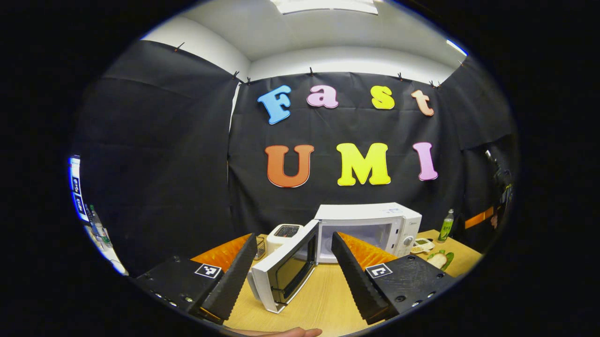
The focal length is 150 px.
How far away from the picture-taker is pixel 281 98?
1.04 meters

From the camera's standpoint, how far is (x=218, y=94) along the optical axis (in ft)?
2.90

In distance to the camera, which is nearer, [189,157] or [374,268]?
[374,268]

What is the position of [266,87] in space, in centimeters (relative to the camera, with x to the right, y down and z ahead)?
(-28.1, -79.7, 107.2)

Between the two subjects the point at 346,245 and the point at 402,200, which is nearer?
the point at 346,245

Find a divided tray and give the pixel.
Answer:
[422,244]

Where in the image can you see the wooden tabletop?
(323, 299)

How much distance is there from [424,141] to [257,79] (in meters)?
1.52

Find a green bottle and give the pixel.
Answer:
(446, 225)

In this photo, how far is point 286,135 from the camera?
1.00 m

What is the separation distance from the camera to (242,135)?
3.348 ft

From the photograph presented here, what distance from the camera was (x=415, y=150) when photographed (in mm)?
794

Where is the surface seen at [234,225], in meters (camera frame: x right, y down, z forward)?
(-0.473, 0.458, 0.961)

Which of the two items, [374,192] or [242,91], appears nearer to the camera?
[374,192]

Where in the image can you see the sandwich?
[439,259]

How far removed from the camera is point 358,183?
0.88 meters

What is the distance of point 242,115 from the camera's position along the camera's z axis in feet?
3.43

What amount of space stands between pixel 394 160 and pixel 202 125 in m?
1.29

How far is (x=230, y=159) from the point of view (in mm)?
990

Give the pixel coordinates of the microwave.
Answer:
(374,225)

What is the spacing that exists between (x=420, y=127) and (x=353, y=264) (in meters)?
1.19

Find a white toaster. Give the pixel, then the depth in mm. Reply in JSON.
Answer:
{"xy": [286, 234], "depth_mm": 542}

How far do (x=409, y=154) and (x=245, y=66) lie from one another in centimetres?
230.4
